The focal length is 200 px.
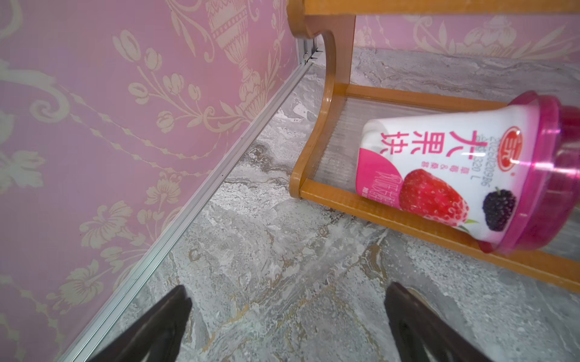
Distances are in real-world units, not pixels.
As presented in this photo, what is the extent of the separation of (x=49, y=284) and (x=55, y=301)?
20 millimetres

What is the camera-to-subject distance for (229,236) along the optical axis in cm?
21.6

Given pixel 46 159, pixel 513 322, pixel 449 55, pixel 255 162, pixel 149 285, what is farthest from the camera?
pixel 449 55

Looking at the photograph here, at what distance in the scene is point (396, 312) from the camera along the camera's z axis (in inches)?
3.41

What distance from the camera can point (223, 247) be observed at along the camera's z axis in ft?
0.692

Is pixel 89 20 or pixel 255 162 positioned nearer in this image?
pixel 89 20

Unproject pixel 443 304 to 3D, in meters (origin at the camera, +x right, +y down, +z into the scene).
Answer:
(0.121, 0.092, 0.158)

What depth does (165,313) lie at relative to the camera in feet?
0.255

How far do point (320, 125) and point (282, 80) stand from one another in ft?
0.899

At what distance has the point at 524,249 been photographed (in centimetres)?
12.8

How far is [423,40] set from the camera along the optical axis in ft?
1.221

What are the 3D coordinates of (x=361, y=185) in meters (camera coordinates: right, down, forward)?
(0.062, 0.006, 0.173)

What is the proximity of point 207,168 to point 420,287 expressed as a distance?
304 mm

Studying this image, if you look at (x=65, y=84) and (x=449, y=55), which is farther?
(x=449, y=55)

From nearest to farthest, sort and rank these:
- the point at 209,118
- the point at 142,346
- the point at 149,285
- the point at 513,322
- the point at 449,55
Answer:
1. the point at 142,346
2. the point at 513,322
3. the point at 149,285
4. the point at 209,118
5. the point at 449,55

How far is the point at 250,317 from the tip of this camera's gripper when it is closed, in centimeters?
10.2

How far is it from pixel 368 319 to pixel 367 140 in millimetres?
132

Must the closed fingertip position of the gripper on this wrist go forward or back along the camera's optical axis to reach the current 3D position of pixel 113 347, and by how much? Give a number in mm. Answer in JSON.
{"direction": "back", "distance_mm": 34}

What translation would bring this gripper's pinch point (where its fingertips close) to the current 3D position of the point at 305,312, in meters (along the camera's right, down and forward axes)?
(0.015, 0.054, 0.073)

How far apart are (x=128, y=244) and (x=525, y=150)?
1.189 ft

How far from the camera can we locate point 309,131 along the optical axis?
29.0 cm

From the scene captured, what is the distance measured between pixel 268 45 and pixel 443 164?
35.5 centimetres

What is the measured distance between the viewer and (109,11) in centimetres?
17.6

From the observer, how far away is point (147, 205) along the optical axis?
25.7cm

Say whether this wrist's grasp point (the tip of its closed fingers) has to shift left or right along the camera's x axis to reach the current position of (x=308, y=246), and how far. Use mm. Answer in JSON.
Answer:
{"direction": "right", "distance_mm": 20}

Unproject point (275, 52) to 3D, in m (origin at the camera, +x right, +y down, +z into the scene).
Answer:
(-0.025, -0.231, 0.400)
